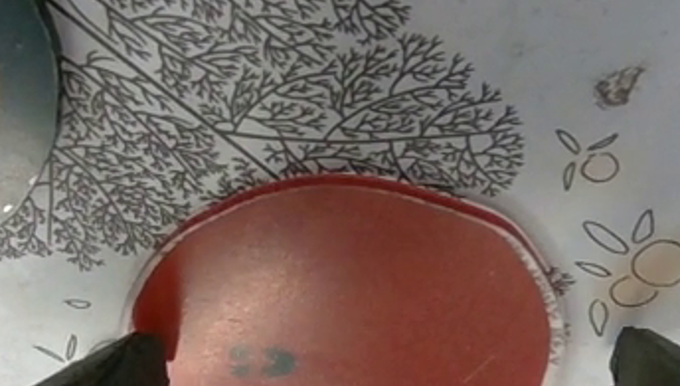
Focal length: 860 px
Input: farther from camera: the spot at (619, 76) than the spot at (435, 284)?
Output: No
